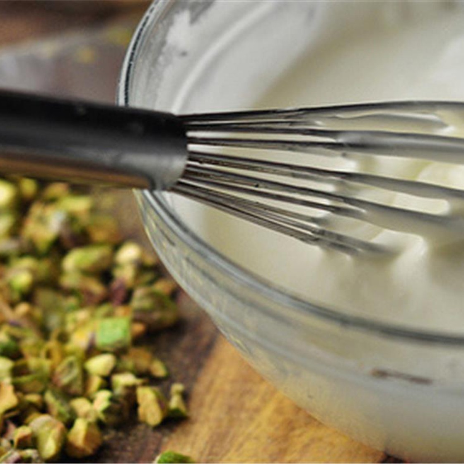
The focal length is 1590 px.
Euclidean distance the chopped pistachio near (88, 259) to the surface at (49, 317) = 2 centimeters
the surface at (134, 305) to the surface at (46, 189) straight line = 6 centimeters
the surface at (46, 189) depth estimate = 45 centimeters
the chopped pistachio near (88, 259) z-depth = 42 centimeters
